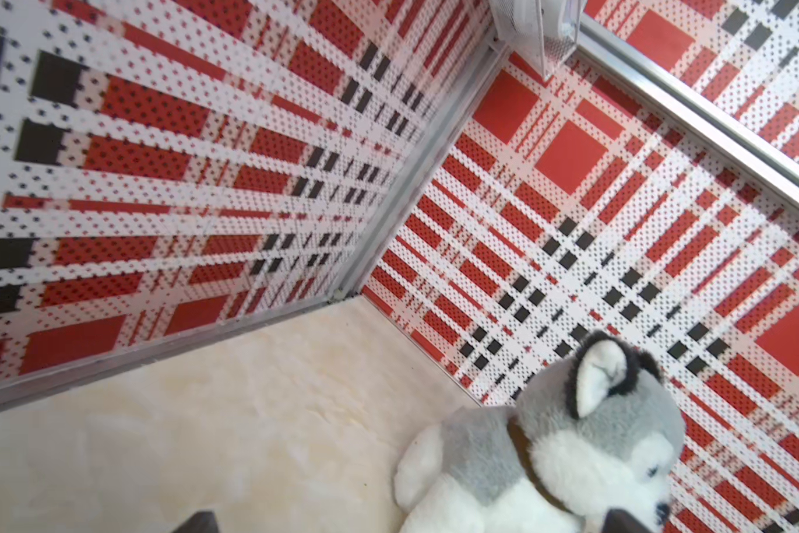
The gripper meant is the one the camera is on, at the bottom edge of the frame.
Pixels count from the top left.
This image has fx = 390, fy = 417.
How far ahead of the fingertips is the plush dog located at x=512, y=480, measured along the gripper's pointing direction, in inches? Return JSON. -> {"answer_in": 5}
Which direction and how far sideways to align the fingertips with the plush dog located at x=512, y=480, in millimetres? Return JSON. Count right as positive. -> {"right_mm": 75}
